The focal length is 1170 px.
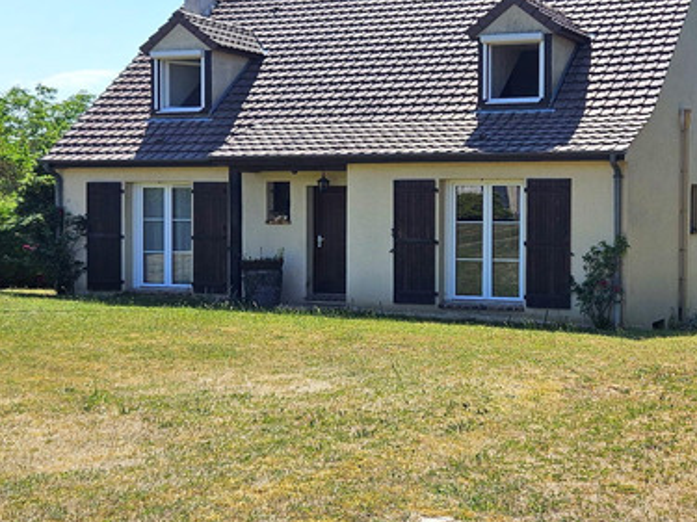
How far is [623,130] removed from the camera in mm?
16735

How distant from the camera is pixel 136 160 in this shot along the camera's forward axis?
67.3 ft

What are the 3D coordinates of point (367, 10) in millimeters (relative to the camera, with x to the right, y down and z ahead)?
(361, -4864, 22518)

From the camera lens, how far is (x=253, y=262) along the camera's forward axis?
19.4m

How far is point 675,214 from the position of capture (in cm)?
1913

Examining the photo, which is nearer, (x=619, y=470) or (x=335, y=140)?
(x=619, y=470)

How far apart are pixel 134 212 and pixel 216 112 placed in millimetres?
2310

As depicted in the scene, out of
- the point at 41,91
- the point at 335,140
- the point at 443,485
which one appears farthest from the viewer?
the point at 41,91

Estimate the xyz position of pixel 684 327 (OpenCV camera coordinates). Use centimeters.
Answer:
(533, 107, 1820)

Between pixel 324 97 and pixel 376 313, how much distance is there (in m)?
4.38

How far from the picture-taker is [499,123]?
713 inches

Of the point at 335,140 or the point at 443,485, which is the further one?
the point at 335,140

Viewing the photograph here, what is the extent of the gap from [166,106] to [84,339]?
8.64 meters

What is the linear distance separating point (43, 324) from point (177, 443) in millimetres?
7972

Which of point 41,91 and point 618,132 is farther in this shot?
point 41,91

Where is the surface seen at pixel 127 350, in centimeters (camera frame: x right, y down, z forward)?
(-239, 96, 1297)

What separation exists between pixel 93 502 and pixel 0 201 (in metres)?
30.1

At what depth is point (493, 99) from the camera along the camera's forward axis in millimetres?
18729

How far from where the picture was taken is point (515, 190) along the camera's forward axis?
17.7 m

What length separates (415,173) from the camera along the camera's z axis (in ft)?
59.7

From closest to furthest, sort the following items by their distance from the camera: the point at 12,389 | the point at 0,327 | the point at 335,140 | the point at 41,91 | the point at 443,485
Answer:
the point at 443,485
the point at 12,389
the point at 0,327
the point at 335,140
the point at 41,91

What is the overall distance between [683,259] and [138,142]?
9.76 m

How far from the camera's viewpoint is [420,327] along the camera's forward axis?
15817 millimetres
